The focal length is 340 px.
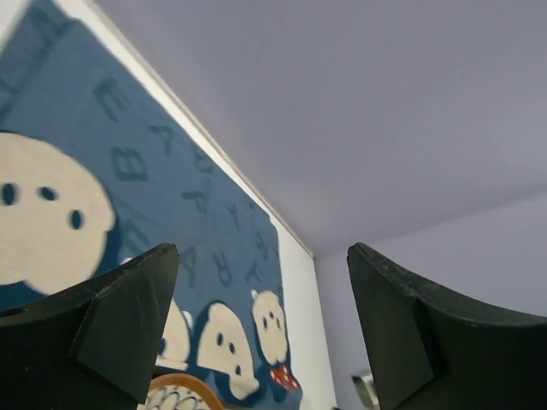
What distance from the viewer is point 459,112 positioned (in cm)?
67.0

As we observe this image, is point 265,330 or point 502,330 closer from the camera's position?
point 502,330

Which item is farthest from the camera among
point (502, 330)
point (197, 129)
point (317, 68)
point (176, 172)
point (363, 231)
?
point (363, 231)

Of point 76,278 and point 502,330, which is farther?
point 76,278

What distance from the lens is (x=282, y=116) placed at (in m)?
0.65

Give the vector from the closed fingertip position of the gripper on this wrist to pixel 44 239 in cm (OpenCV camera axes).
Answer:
(-18.8, 0.9, 12.8)

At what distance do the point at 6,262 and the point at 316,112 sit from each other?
1.777ft

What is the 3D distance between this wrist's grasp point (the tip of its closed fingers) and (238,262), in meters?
0.44

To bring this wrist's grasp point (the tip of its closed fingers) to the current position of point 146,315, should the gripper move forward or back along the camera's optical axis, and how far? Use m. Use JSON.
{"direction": "back", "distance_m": 0.038}

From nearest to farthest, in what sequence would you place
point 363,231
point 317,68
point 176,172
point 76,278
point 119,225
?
point 76,278 < point 119,225 < point 176,172 < point 317,68 < point 363,231

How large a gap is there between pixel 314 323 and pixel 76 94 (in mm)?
735

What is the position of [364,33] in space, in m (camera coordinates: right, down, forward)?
(0.142, -0.282, 0.531)

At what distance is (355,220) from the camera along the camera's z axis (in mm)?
955

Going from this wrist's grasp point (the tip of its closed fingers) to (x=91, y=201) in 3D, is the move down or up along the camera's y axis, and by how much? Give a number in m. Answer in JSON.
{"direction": "up", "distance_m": 0.025}

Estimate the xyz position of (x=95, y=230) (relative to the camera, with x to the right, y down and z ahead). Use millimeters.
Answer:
(-177, 20, 326)

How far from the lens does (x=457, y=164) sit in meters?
0.79

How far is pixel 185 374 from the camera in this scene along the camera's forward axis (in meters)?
0.33

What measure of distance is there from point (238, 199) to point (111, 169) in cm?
32.1

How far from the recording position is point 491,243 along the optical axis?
0.91m

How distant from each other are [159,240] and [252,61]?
0.34 m

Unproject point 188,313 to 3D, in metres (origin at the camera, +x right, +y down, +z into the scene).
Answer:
(-0.109, 0.129, 0.415)

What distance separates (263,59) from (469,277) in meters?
0.77

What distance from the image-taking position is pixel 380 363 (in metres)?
0.10

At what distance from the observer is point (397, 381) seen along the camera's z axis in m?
0.09

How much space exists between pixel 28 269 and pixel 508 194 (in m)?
1.05

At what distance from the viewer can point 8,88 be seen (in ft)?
0.95

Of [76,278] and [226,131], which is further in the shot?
[226,131]
